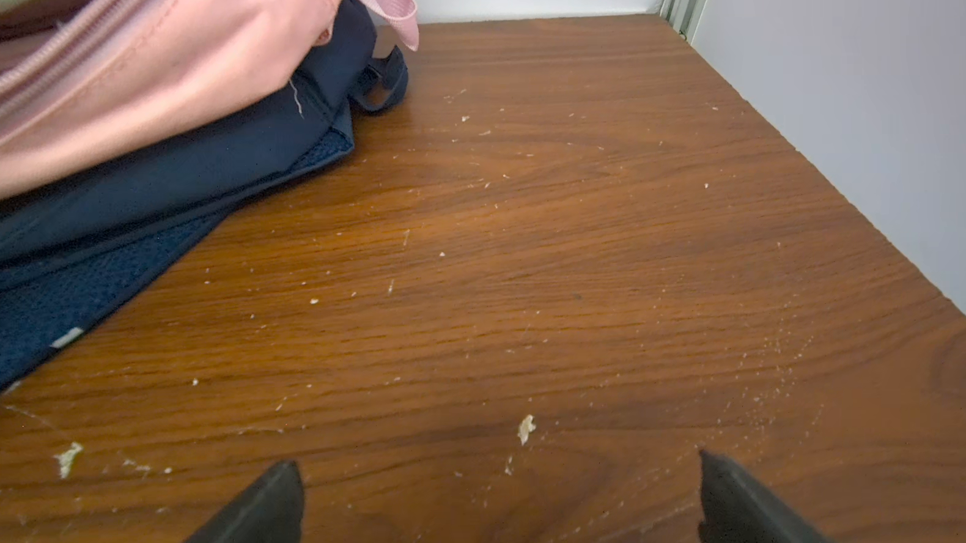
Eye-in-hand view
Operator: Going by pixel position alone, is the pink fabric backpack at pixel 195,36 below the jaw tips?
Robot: No.
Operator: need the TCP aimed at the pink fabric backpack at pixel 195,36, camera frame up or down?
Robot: up
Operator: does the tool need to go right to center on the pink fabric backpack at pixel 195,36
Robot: No.
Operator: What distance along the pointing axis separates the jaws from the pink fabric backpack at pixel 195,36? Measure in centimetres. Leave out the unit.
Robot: 13.6
